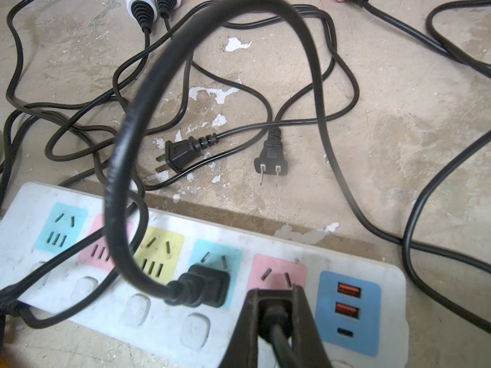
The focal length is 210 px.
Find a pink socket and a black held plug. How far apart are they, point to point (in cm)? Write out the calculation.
Pink socket: at (278, 270), depth ≈ 12.8 cm
Black held plug: at (274, 312), depth ≈ 8.2 cm
Offset across the image ≈ 0.5 cm
Depth offset = 12.8 - 8.2 = 4.6 cm
Total distance = sqrt(offset across the image^2 + depth offset^2) = sqrt(0.5^2 + 4.6^2) = 4.6 cm
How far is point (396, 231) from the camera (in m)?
0.154
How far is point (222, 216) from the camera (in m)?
0.175
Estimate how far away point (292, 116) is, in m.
0.198
